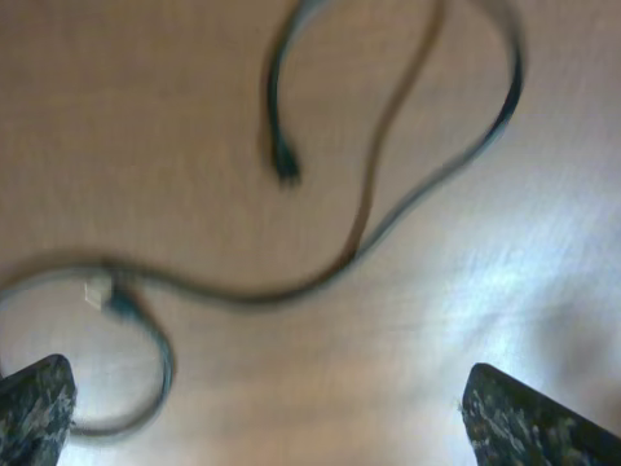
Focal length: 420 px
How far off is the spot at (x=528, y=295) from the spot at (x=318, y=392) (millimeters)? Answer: 155 millimeters
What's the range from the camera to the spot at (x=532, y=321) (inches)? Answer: 11.6 inches
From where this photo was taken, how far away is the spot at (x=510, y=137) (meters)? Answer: 0.256 meters
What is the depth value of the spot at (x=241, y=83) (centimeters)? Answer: 23.1 centimeters
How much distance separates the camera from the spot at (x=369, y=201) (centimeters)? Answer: 25.8 centimeters
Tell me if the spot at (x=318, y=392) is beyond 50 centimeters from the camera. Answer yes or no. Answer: no
